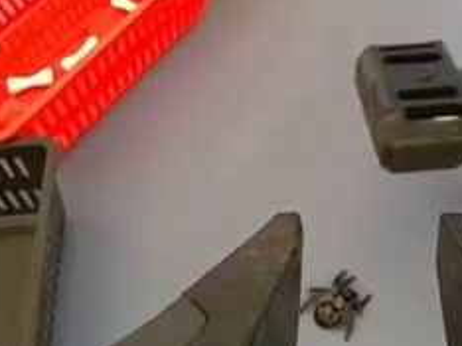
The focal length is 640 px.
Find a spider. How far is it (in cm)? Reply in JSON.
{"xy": [340, 305], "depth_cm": 28.9}
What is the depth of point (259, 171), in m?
0.326
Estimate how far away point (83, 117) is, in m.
0.327
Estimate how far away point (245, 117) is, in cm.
34.1
